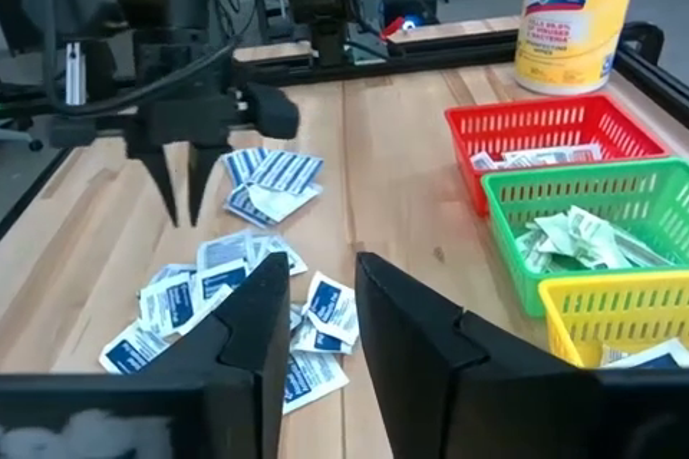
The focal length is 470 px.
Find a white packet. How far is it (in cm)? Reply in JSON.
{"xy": [316, 377], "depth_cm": 31.5}
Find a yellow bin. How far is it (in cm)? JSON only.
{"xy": [626, 310], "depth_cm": 28.3}
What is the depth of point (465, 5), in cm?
331.7
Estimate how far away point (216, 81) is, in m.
0.31
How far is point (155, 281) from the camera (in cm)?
41.0
